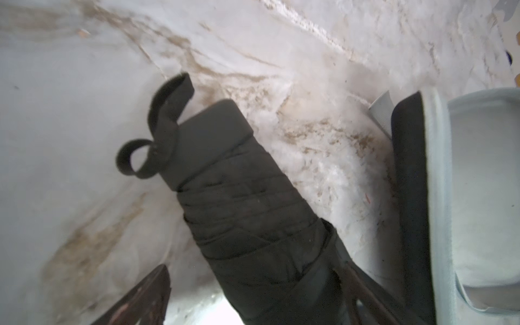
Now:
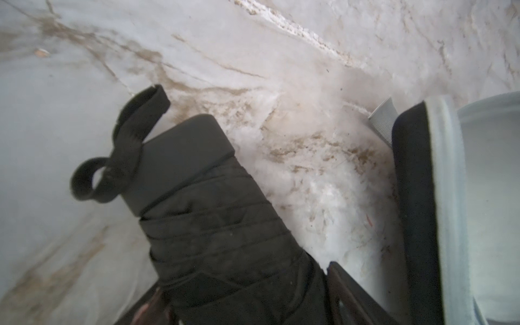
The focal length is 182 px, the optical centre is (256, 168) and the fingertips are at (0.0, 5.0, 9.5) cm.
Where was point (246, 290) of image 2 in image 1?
[274, 245]
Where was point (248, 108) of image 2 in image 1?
[265, 94]
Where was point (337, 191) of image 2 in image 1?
[341, 172]
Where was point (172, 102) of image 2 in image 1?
[200, 85]
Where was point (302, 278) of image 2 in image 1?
[319, 237]
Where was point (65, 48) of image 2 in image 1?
[104, 30]
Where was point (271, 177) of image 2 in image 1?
[285, 156]
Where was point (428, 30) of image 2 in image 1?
[421, 33]
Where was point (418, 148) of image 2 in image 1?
[414, 128]
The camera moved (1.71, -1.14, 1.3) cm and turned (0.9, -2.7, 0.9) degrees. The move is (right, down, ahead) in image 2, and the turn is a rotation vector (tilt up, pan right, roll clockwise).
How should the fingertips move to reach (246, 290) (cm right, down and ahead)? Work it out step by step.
Match in image 1: (274, 245)
Lens distortion: small
Corrected for the turn = (274, 245) rotated by (-0.9, 2.7, -0.9) degrees = (284, 249)
Disparity in y = 249 - 290 = -41 px
Pixels from centre = 249 - 168 = 81 px
Depth = (focal length * move down - pixels from centre * move ahead) / disparity = (182 * (-1.14) - 81 * 1.3) / (-41) = (-207.48 - 105.3) / (-41) = -312.78 / (-41) = 7.6 cm
Right of the camera ≈ -0.4 cm
Down from the camera ≈ 4.8 cm
Offset = (right, down, depth) - fingertips = (-0.4, 4.8, 7.6) - (0.0, 5.0, 9.5) = (-0.4, -0.2, -1.9) cm
Between the fingers? maybe
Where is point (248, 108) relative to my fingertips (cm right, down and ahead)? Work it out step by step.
Match in image 1: (265, 94)
Lens distortion: small
Corrected for the turn = (265, 94) rotated by (-0.9, 2.7, -0.9) degrees = (272, 97)
Disparity in x = 272 - 248 = 24 px
Pixels from centre = 272 - 256 = 16 px
Depth = (focal length * move right - pixels from centre * move ahead) / disparity = (182 * 1.71 - 16 * 1.3) / 24 = (311.22 - 20.8) / 24 = 290.42 / 24 = 12.1 cm
Right of the camera ≈ -0.6 cm
Down from the camera ≈ -3.7 cm
Offset = (right, down, depth) - fingertips = (-0.6, -3.7, 12.1) - (0.0, 5.0, 9.5) = (-0.6, -8.7, 2.6) cm
Between the fingers? no
